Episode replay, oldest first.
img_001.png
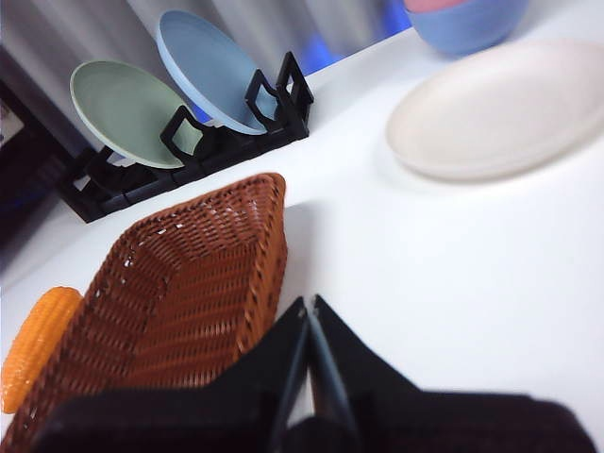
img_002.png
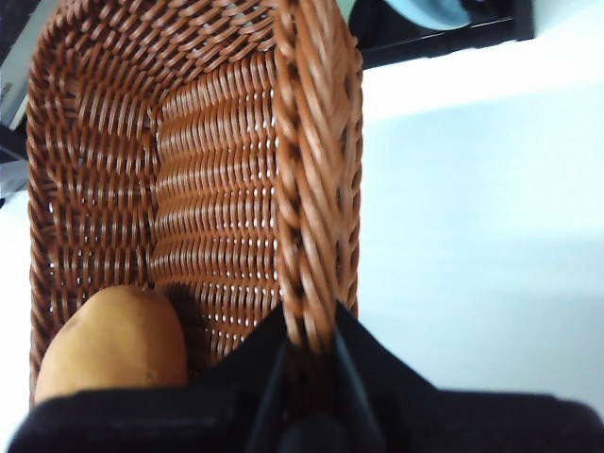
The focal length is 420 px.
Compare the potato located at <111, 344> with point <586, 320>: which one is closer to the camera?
the potato located at <111, 344>

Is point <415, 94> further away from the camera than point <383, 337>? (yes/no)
yes

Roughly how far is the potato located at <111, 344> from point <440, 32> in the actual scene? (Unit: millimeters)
about 407 mm

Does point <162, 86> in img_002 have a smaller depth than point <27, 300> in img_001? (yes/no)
yes

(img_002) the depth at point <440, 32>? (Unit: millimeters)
about 427 mm

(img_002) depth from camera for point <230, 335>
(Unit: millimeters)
about 199 mm

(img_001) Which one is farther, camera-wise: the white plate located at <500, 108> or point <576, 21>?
point <576, 21>

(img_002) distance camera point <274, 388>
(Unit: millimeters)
about 85 mm

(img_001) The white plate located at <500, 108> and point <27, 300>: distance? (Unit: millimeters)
about 654 mm

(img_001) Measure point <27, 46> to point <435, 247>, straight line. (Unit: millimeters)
about 857 mm

